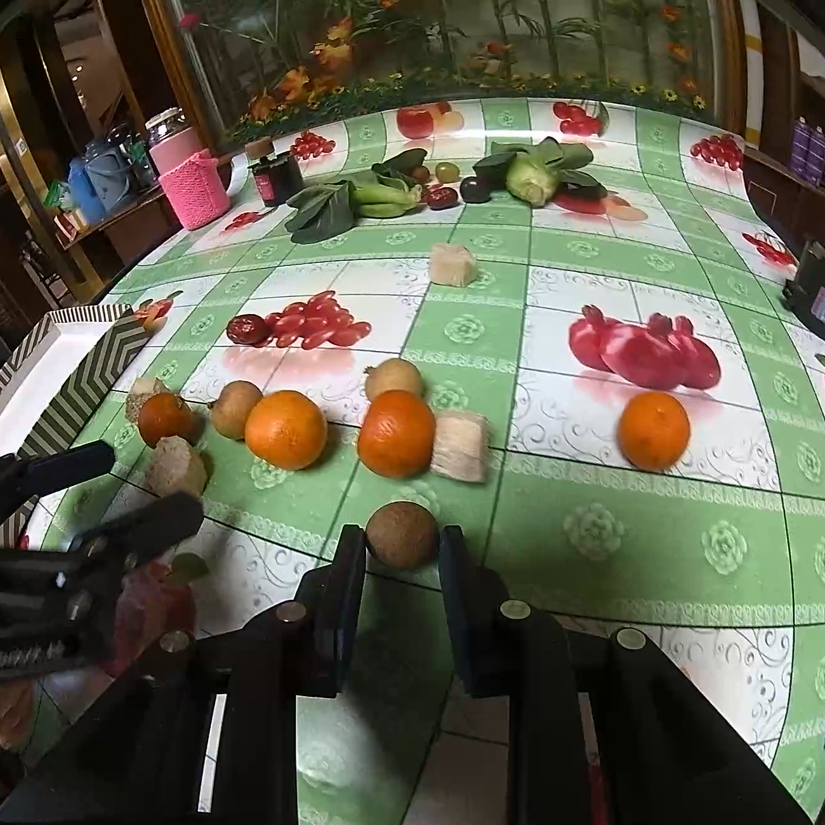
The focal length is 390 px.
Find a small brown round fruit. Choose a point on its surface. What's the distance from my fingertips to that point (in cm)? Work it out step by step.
Where the fingertips would meet: at (402, 544), depth: about 12.9 cm
Small brown round fruit: at (402, 535), depth: about 11.4 cm
Ahead = object depth - fingertip depth = 11.4 - 12.9 = -1.5 cm
Right of the fingertips: about 0.0 cm
Down from the fingertips: about -0.7 cm
Distance = sqrt(ahead^2 + right^2 + down^2) = sqrt((-1.5)^2 + 0.0^2 + (-0.7)^2) = 1.7 cm
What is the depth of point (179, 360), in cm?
23.7
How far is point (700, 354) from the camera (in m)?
0.159
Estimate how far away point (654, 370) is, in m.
0.160
